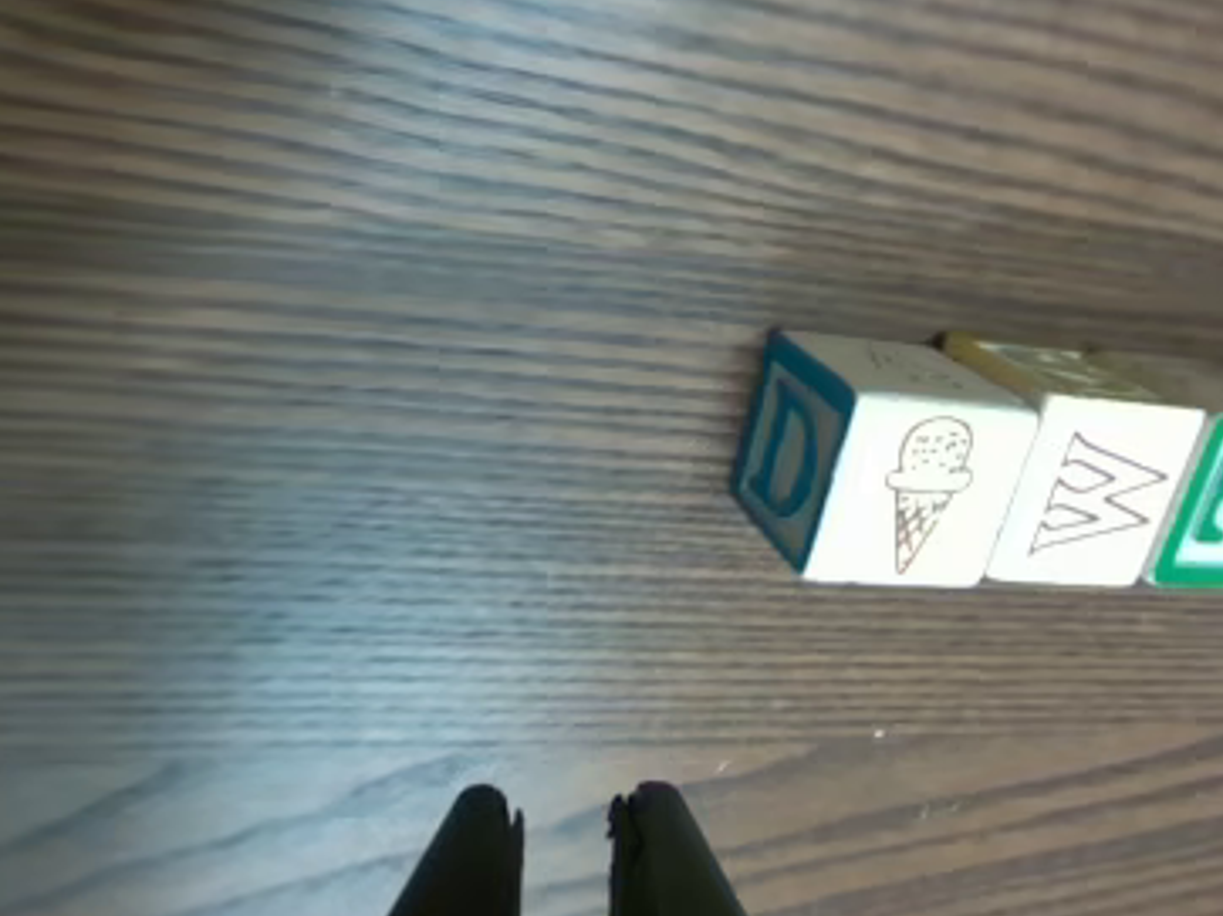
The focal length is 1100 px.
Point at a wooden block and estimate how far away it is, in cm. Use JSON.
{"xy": [890, 437], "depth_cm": 15.3}
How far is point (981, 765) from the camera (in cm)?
22.7
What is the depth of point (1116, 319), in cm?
19.0
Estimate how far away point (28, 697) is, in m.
0.170
